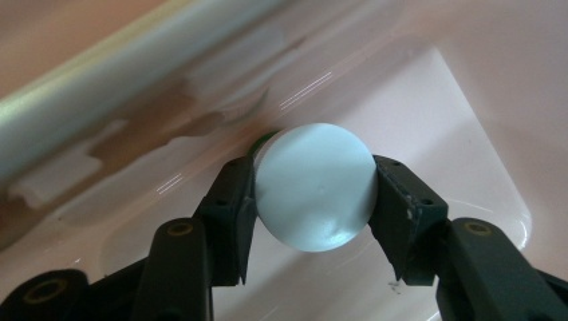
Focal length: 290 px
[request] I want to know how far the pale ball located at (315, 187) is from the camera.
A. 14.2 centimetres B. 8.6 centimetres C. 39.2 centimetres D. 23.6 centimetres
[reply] B. 8.6 centimetres
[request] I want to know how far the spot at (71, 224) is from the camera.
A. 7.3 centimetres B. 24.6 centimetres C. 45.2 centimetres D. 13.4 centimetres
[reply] D. 13.4 centimetres
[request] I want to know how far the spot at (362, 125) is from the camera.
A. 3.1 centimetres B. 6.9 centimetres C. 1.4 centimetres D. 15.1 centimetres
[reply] D. 15.1 centimetres
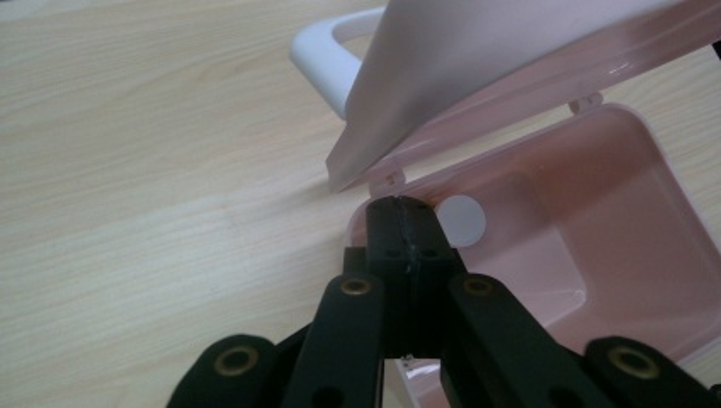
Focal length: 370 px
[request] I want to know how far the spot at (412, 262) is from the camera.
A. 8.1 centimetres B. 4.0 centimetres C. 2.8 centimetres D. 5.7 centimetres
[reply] A. 8.1 centimetres
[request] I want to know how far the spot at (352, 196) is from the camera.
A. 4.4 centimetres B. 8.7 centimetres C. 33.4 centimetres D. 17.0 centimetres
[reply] C. 33.4 centimetres
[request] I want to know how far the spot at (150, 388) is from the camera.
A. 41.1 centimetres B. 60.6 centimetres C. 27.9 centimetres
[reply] C. 27.9 centimetres
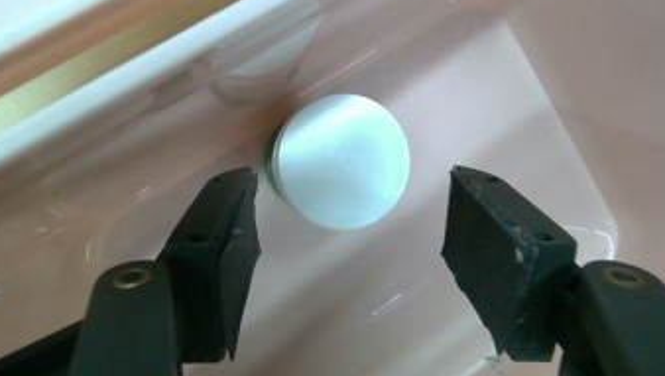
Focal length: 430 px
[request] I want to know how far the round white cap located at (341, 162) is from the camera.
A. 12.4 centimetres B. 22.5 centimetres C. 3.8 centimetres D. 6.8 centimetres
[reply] A. 12.4 centimetres
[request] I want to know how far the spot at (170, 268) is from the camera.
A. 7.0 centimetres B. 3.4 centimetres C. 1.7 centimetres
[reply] A. 7.0 centimetres
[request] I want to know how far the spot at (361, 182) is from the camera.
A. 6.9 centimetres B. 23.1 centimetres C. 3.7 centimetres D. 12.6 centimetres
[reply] D. 12.6 centimetres
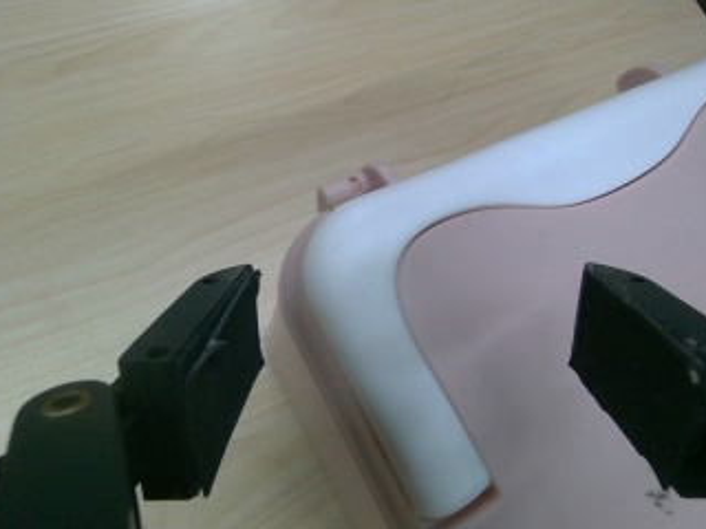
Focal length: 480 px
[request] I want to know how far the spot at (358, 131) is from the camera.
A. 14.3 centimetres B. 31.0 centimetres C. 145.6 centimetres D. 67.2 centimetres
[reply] B. 31.0 centimetres
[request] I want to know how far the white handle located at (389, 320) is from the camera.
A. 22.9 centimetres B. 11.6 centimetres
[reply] B. 11.6 centimetres
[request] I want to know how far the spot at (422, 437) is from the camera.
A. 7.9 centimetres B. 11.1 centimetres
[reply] B. 11.1 centimetres
